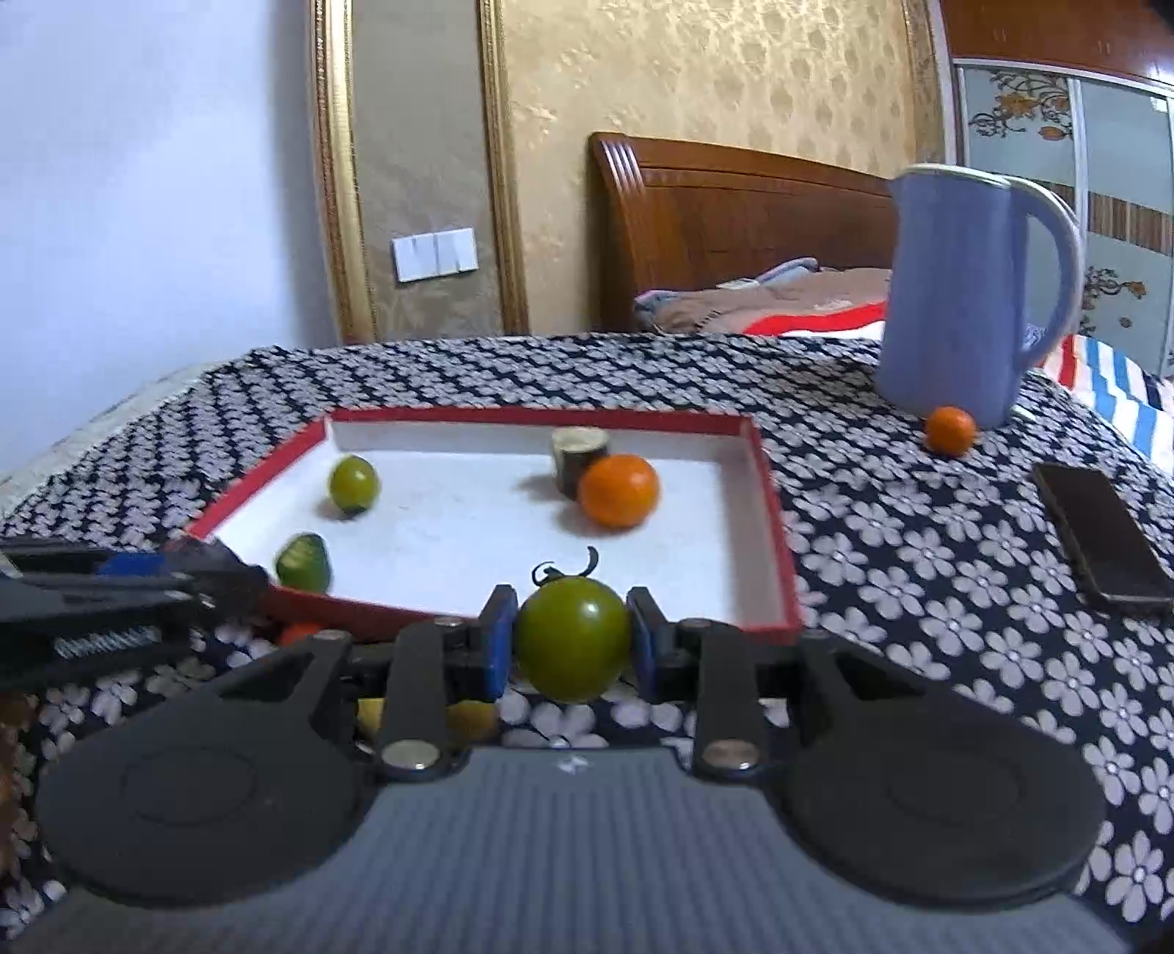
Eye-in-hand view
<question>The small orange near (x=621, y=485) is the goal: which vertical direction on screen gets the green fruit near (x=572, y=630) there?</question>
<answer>up</answer>
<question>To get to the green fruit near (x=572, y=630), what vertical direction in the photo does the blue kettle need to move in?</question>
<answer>down</answer>
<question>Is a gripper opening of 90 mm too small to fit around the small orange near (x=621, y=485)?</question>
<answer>no</answer>
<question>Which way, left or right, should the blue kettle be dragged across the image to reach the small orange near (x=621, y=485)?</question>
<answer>left</answer>
